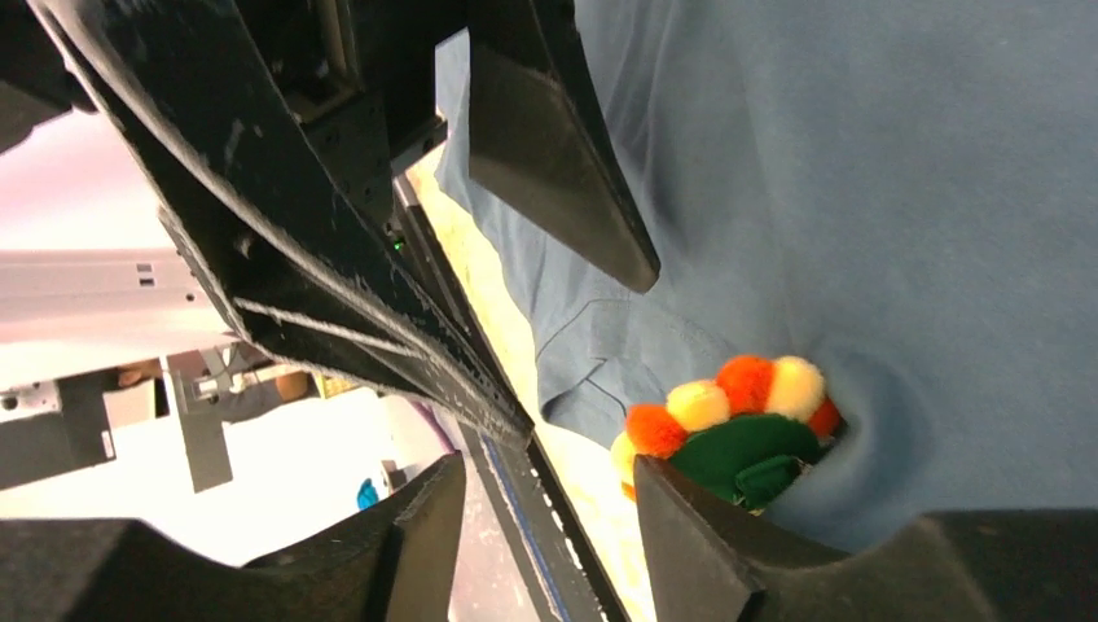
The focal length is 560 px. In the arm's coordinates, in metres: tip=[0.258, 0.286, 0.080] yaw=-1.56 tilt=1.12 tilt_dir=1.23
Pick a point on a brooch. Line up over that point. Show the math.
Brooch: at (733, 429)
Where the gripper would land: (742, 392)
Gap right in the image ~ 0.026 m
Gap up in the image ~ 0.012 m, ignoring height (the point only appears below the landing spot because of the viewpoint)
Image right, in the arm's axes = (cos(yaw), sin(yaw)) = (cos(-1.56), sin(-1.56)) = (0.011, -1.000)
Image up, in the arm's axes = (-sin(yaw), cos(yaw)) = (1.000, 0.011)
Move = gap right * image right + gap up * image up = 0.026 * (0.011, -1.000) + 0.012 * (1.000, 0.011) = (0.012, -0.026) m
Target = tip + move = (0.258, 0.286) + (0.012, -0.026) = (0.270, 0.260) m
Distance to move = sqrt(0.012**2 + (-0.026)**2) = 0.029 m
Lined up before the move (within 0.02 m)? 0.029 >= 0.02, so no
